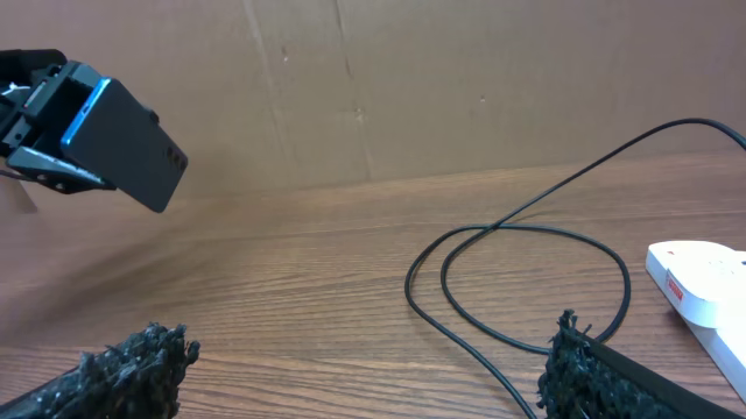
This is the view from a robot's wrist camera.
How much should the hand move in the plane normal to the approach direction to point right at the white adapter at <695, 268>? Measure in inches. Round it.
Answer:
right by 9 / down by 3
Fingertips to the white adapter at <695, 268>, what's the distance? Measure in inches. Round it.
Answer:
11
